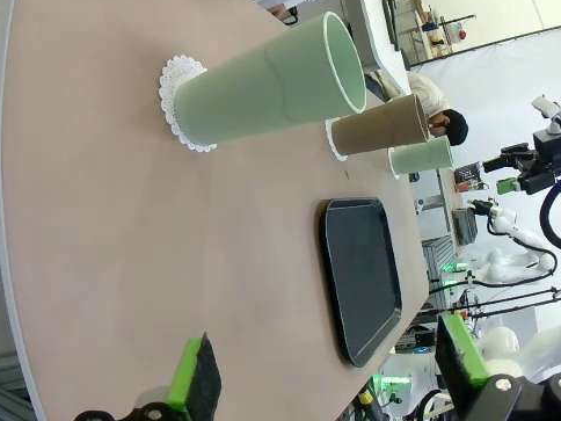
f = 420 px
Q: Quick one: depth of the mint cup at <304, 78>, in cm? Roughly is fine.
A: roughly 31 cm
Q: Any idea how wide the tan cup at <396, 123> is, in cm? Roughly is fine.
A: roughly 7 cm
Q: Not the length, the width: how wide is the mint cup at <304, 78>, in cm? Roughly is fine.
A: roughly 7 cm
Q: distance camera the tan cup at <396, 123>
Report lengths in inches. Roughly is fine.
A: roughly 27 in
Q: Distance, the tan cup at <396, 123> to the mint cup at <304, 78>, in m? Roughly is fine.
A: roughly 0.40 m
